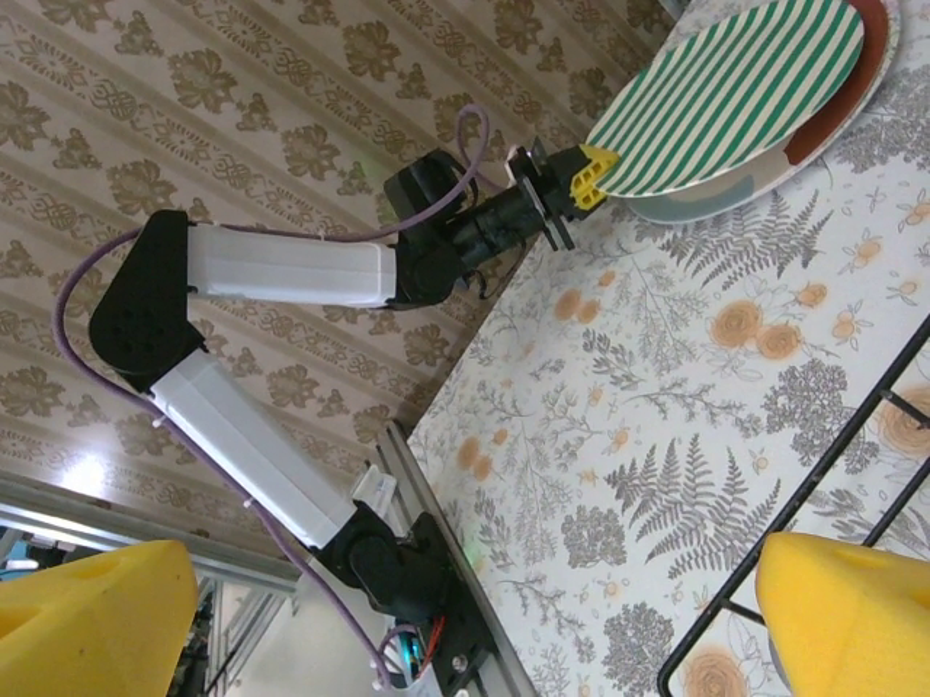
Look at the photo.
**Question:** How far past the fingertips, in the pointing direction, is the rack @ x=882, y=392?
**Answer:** Around 5.0 inches forward.

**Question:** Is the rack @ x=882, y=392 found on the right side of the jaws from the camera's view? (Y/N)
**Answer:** Y

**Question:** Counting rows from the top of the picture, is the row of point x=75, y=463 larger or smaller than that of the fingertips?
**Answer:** The row number is smaller for point x=75, y=463.

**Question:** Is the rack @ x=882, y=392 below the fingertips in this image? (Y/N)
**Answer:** N.

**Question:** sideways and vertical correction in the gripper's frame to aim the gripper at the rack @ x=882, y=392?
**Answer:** Go 6.6 inches right and 1.6 inches down.

